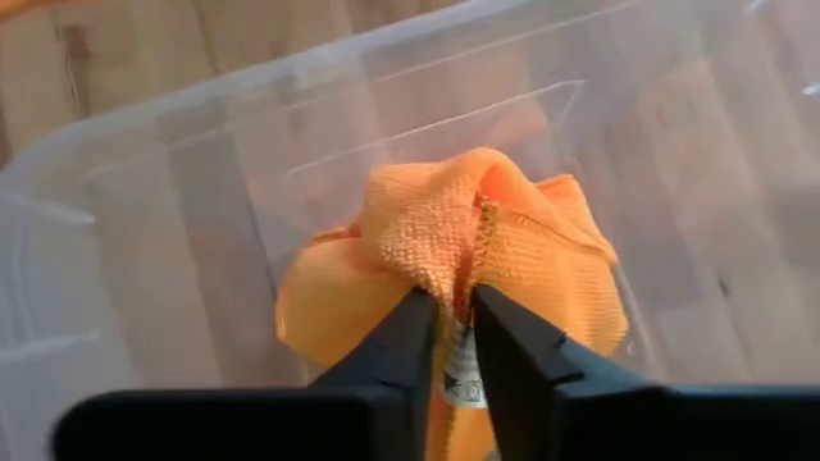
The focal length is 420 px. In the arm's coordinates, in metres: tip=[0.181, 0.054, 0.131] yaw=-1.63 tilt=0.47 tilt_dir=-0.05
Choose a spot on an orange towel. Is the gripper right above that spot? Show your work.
Orange towel: at (464, 261)
Where the gripper would land: (458, 301)
Offset right in the image ~ 0.001 m
Offset up in the image ~ 0.010 m
Image right, in the arm's axes = (cos(yaw), sin(yaw)) = (cos(-1.63), sin(-1.63)) = (-0.059, -0.998)
Image up, in the arm's axes = (-sin(yaw), cos(yaw)) = (0.998, -0.059)
Move = offset right * image right + offset up * image up = 0.001 * (-0.059, -0.998) + 0.010 * (0.998, -0.059) = (0.010, -0.002) m
Target = tip + move = (0.181, 0.054) + (0.010, -0.002) = (0.191, 0.052) m
Distance to move = sqrt(0.010**2 + (-0.002)**2) = 0.010 m
Lined up (within 0.02 m)? 0.010 < 0.02, so yes
